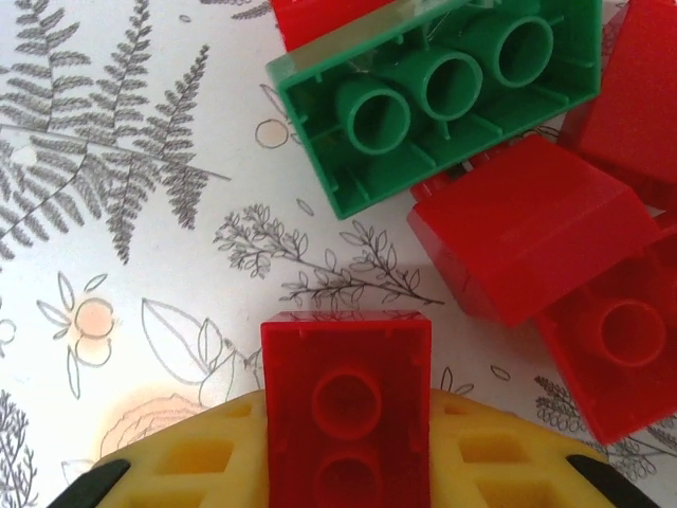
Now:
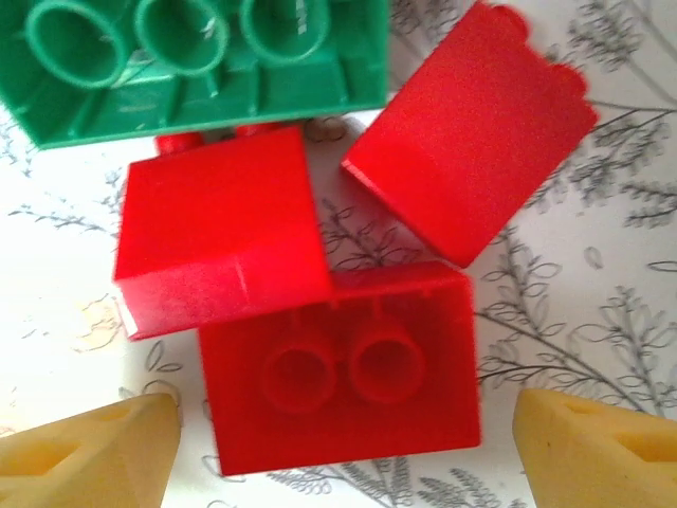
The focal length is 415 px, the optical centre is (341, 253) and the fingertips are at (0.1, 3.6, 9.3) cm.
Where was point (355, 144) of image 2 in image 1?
[583, 131]
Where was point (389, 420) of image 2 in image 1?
out of view
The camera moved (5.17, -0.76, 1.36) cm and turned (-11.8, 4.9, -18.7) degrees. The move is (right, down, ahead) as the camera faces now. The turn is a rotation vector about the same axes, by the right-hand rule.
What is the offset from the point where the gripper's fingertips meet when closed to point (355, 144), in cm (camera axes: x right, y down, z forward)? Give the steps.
In image 1: (583, 131)
Lens distortion: small
Without the rotation = (583, 131) rotated by (11.8, -4.9, 18.7) degrees = (591, 124)
Parallax in x = 591 - 355 = 236 px
Pixels from centre = 591 - 341 = 250 px
Depth = (focal length · move right - pixels from centre · move ahead) / parallax = (415 · 5.17 - 250 · 1.36) / 236 = (2145.55 - 340) / 236 = 1805.55 / 236 = 7.7 cm
Right of the camera = (x - centre x) · depth / focal length = (355 - 341) · 7.7 / 415 = 0.3 cm
Down from the camera = (y - centre y) · depth / focal length = (144 - 253) · 7.7 / 415 = -2.0 cm
From the fingertips = (right, down, depth) - fingertips = (0.3, -2.0, 7.7) - (0.1, 3.6, 9.3) = (0.2, -5.6, -1.6) cm
Between the fingers? no
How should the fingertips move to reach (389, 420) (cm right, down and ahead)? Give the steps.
In image 1: out of view, so can't triangulate
Estimated depth ≈ 7.3 cm
Right of the camera = (x - centre x) · depth / focal length = (389 - 341) · 7.3 / 415 = 0.8 cm
Down from the camera = (y - centre y) · depth / focal length = (420 - 253) · 7.3 / 415 = 2.9 cm
From the fingertips = (right, down, depth) - fingertips = (0.8, 2.9, 7.3) - (0.1, 3.6, 9.3) = (0.7, -0.7, -2.0) cm
Between the fingers? maybe
